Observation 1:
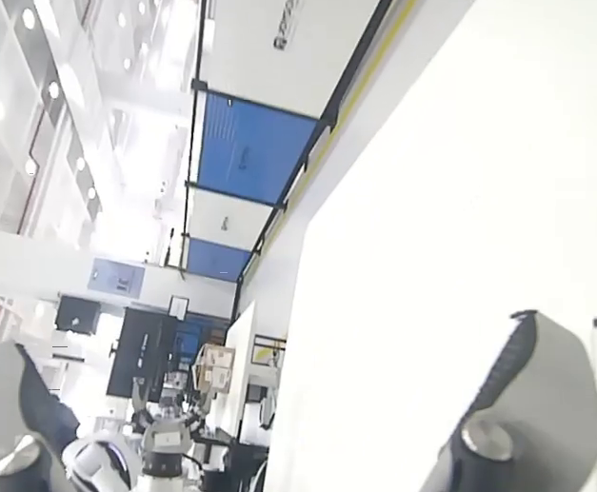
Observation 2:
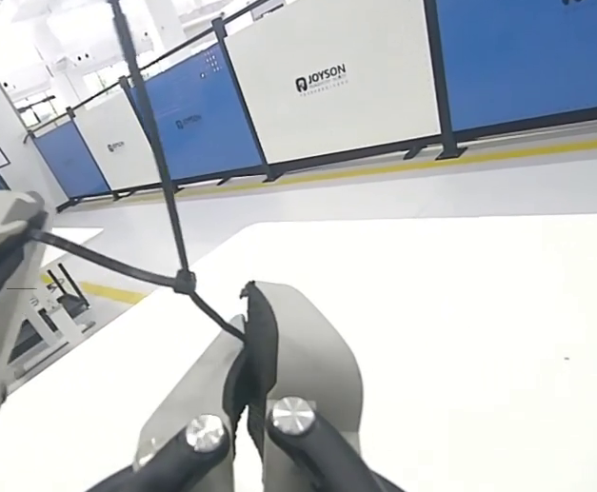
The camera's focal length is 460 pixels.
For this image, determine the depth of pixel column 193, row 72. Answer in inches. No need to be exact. Its depth is about 134 in.
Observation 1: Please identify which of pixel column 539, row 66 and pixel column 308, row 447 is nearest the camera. It's pixel column 539, row 66.
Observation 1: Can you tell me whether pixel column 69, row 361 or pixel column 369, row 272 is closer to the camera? Pixel column 369, row 272 is the nearer one.
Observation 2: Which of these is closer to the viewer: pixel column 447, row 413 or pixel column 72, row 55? The closer one is pixel column 447, row 413.
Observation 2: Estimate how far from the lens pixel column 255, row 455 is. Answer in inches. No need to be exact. 12 in or so.
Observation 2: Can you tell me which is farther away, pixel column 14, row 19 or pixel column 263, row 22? The more distant is pixel column 14, row 19.
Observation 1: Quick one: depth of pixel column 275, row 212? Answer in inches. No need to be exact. The camera is 185 in from pixel column 275, row 212.
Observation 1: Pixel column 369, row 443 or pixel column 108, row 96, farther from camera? Pixel column 108, row 96, I'd say.
